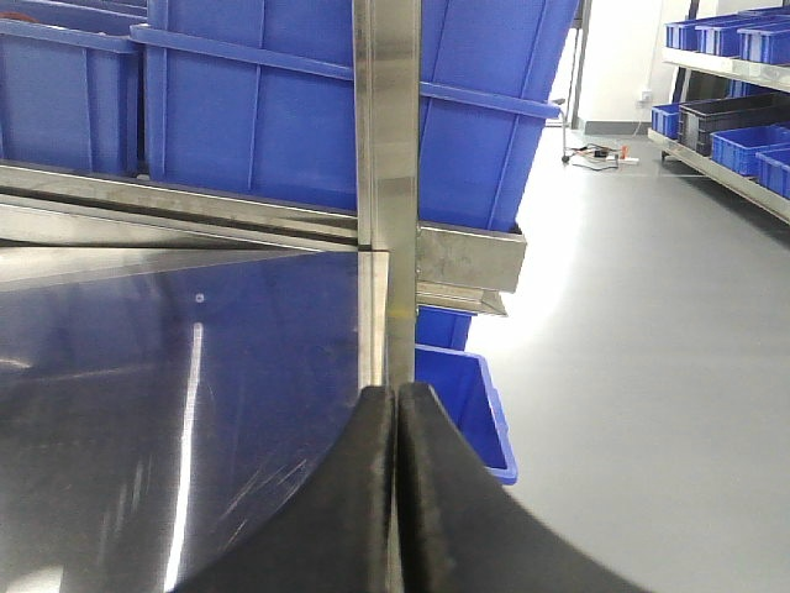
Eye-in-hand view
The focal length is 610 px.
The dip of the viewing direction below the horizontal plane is 25 degrees.
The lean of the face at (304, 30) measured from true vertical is 2 degrees.
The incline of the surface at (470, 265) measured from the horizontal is 88 degrees.
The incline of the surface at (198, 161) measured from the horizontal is 88 degrees.
